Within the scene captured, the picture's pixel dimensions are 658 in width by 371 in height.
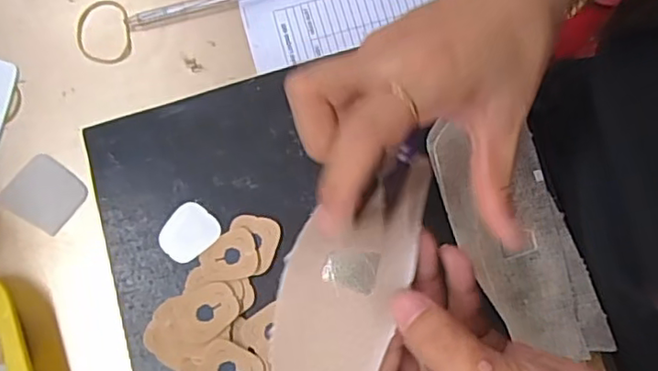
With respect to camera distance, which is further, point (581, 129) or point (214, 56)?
point (214, 56)

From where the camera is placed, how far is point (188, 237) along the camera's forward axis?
0.408 meters

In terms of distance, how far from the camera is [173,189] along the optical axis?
418 millimetres

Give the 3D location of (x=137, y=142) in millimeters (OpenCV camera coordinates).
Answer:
(-134, -29, 426)

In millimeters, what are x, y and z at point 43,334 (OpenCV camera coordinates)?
(-200, 105, 419)

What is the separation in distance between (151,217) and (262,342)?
115mm

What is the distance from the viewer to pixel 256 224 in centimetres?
40.8

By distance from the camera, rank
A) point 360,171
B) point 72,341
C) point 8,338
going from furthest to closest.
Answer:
point 72,341
point 8,338
point 360,171

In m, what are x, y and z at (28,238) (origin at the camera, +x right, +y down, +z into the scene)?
(-0.215, 0.038, 0.434)

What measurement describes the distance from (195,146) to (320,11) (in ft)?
0.475

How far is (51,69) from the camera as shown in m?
0.465

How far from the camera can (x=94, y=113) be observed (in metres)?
0.456

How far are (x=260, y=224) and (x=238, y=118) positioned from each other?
3.10 inches

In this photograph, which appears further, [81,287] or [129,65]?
[129,65]

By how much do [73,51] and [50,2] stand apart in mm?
47

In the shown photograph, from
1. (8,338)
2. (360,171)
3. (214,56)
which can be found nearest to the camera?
(360,171)

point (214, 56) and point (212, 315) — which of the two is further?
point (214, 56)

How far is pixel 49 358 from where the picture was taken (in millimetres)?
415

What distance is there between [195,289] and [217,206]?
0.193ft

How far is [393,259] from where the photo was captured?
0.824 ft

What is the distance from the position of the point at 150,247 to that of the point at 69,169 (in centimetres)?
9.4

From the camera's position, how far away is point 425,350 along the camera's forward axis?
0.739 feet

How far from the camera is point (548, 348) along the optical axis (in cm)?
38.5
